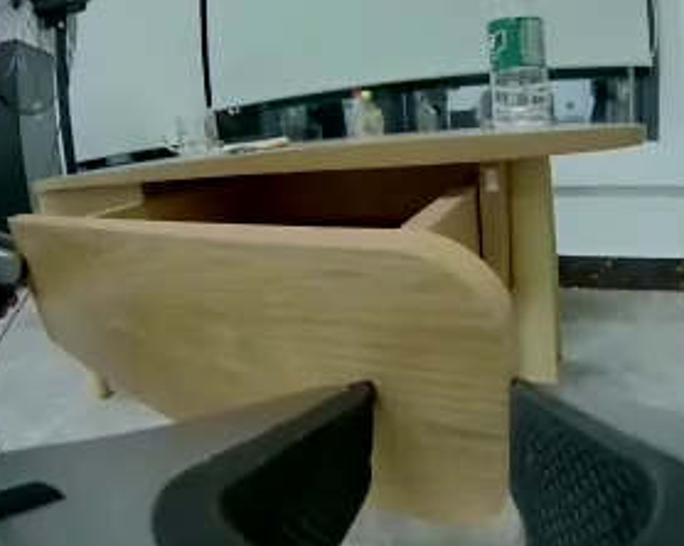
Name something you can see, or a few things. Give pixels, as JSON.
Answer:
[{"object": "water bottle", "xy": [505, 28]}]

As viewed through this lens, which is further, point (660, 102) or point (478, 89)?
point (478, 89)

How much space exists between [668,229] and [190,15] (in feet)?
6.794

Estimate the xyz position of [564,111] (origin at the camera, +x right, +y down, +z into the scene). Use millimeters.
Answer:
(697, -509, 971)

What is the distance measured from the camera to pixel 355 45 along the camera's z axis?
1.158 meters

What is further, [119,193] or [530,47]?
[119,193]

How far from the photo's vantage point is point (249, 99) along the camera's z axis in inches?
58.28

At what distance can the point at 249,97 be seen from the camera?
4.841ft

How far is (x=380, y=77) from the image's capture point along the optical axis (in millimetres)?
1156

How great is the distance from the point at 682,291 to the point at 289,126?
152.5 cm

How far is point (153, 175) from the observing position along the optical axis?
34.0 centimetres

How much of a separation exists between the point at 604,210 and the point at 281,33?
130.9cm

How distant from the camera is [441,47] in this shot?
39.81 inches

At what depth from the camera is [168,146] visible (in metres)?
1.875

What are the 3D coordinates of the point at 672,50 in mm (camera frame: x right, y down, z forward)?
(803, -543, 584)

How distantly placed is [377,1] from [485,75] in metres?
0.459

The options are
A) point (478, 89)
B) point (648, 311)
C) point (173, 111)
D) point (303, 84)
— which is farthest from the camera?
point (173, 111)

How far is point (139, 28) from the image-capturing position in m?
1.740
